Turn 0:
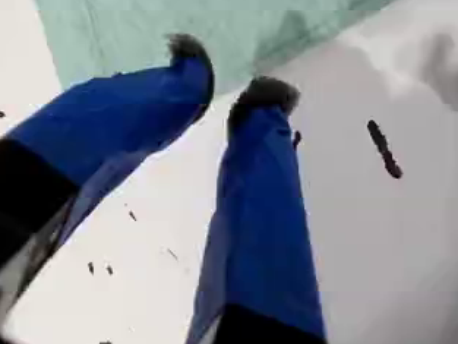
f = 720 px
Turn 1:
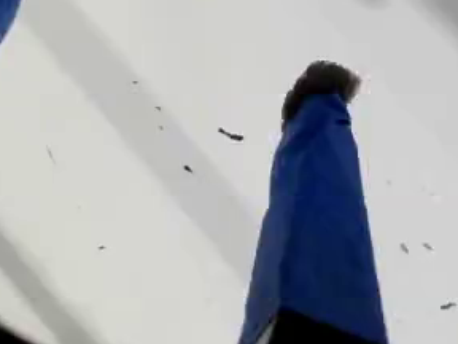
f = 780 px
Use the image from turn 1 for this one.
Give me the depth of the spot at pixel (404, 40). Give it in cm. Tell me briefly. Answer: Roughly 22.6 cm from the viewpoint.
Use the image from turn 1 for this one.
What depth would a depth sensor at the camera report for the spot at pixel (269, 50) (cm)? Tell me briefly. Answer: That's 25.8 cm.
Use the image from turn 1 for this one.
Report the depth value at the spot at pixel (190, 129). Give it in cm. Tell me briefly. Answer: Its depth is about 30.1 cm.
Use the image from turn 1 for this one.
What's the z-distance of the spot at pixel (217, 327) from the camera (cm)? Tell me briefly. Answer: About 36.3 cm from the camera.
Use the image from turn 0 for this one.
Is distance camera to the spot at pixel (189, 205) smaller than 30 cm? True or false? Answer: True.
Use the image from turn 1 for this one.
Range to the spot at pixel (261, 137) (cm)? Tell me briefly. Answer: Approximately 28.1 cm.
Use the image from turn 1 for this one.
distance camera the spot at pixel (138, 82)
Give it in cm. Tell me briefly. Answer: About 30.2 cm.
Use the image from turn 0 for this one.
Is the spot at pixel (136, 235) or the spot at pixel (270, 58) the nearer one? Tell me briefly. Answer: That would be the spot at pixel (270, 58).
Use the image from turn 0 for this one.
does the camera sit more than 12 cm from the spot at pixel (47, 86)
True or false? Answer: True.
